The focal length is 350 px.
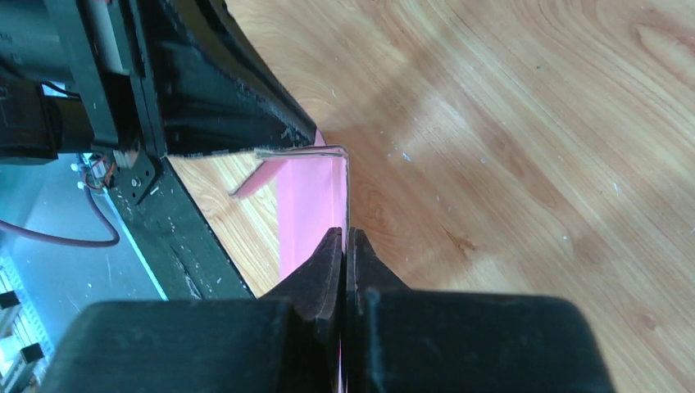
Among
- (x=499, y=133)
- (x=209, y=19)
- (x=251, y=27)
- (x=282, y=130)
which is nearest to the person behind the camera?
(x=209, y=19)

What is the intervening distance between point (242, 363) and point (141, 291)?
49.5cm

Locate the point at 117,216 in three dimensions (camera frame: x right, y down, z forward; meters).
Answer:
(-0.292, 0.028, 0.449)

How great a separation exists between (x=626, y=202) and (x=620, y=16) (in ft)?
0.34

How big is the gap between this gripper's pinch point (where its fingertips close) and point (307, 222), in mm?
130

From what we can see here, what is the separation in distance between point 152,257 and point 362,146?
1.009ft

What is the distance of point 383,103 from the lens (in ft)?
0.86

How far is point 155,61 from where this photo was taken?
0.471 feet

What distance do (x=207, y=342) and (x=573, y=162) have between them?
237 mm

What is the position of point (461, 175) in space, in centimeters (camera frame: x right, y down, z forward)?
(8.1, -1.3, 24.4)

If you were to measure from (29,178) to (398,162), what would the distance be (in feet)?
2.04

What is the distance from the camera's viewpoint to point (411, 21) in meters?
0.25

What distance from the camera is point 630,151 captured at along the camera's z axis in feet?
0.65

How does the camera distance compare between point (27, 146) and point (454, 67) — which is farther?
point (27, 146)

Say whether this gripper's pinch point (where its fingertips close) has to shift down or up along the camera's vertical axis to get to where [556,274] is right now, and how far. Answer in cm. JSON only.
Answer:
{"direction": "down", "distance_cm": 3.3}

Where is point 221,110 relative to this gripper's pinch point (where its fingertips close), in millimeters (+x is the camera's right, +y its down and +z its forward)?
(-56, -61, 28)

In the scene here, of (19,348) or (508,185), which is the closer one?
(508,185)

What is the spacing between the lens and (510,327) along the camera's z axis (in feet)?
0.11

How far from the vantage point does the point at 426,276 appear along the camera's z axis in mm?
265

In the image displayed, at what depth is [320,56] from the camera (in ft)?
0.93

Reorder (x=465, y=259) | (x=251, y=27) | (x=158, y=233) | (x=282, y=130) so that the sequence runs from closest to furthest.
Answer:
(x=282, y=130), (x=465, y=259), (x=251, y=27), (x=158, y=233)

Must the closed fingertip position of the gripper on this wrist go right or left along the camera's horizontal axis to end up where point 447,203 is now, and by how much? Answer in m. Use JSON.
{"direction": "right", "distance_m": 0.080}

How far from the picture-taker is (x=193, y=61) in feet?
0.51

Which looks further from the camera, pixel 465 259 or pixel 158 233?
pixel 158 233

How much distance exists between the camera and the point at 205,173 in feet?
1.20

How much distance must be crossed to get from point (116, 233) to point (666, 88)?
0.55 meters

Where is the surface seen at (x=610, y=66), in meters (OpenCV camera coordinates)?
(0.151, -0.072, 0.196)
